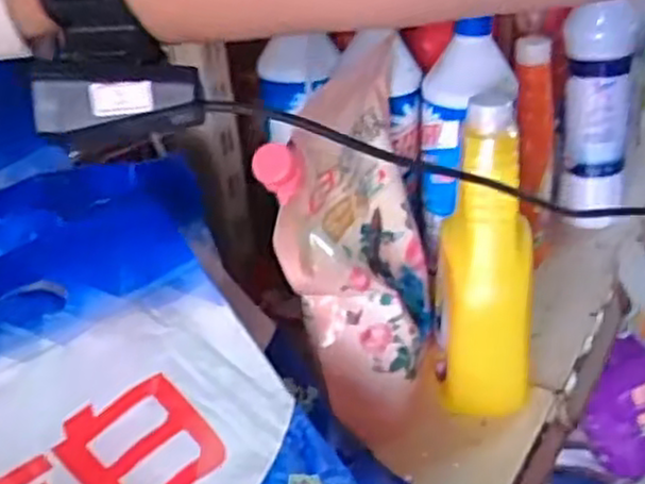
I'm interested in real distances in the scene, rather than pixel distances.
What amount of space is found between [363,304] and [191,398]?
0.160 metres

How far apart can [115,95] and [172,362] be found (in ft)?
0.499

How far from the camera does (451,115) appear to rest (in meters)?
0.577

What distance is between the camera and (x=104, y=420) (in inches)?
15.13

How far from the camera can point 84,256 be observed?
17.32 inches

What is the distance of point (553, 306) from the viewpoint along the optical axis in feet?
2.241

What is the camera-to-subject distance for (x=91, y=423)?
1.257ft

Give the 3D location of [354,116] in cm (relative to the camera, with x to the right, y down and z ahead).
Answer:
(2.3, -9.1, 55.7)

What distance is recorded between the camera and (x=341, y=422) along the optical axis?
509 millimetres

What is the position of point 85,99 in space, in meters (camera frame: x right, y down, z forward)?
(-0.100, -0.060, 0.335)

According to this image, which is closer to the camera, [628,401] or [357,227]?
[357,227]

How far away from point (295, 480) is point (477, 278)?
0.193 metres

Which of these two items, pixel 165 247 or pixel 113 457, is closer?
pixel 113 457

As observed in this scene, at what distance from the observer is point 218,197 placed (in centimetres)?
66.9

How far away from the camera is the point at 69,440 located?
1.238 ft

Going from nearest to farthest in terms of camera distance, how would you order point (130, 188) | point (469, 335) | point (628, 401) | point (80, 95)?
point (80, 95)
point (130, 188)
point (469, 335)
point (628, 401)

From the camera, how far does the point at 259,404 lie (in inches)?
16.61

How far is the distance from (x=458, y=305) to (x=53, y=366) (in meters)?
0.260

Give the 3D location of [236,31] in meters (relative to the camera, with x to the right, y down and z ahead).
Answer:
(-0.037, -0.091, 0.339)

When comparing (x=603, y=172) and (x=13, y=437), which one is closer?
(x=13, y=437)

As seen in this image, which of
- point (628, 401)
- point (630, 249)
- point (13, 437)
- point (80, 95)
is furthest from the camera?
point (628, 401)

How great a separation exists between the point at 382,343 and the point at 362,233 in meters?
0.080
